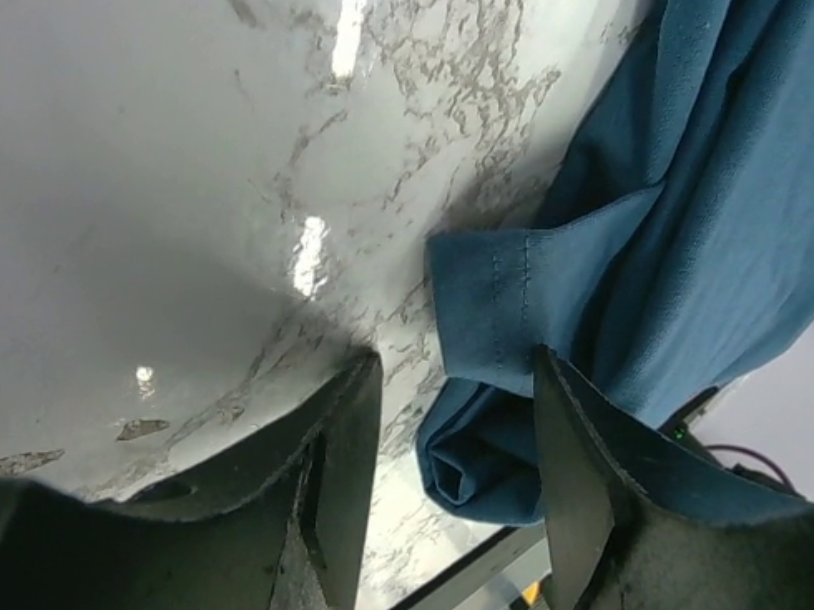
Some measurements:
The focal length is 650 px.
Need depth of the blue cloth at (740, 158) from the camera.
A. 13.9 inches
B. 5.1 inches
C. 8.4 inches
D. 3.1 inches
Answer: B. 5.1 inches
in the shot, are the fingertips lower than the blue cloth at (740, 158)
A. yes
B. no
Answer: A. yes
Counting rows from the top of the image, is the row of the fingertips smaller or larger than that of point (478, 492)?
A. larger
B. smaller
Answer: B. smaller
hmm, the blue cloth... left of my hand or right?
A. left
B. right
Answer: B. right
